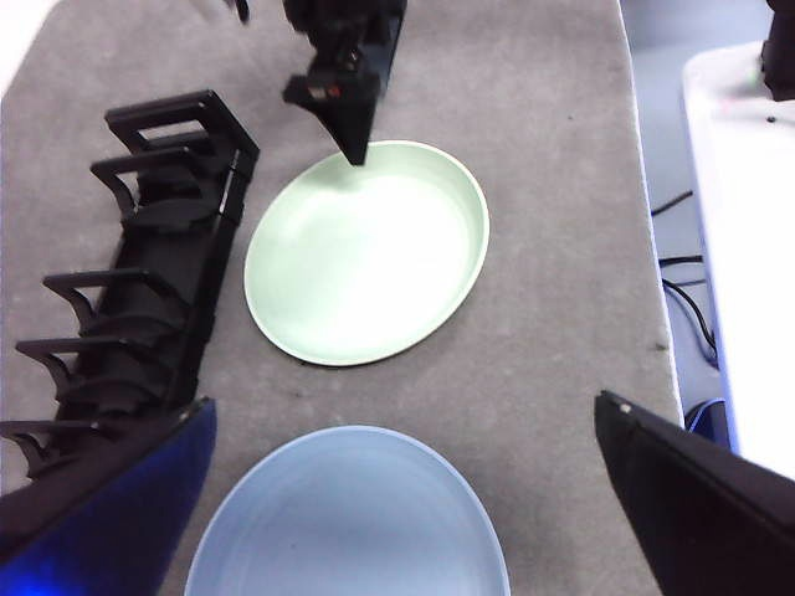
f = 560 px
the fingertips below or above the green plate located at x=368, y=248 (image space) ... Below.
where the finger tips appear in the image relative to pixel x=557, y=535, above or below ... Above.
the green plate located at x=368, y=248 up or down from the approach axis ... Down.
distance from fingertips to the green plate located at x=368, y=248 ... 33.0 cm.
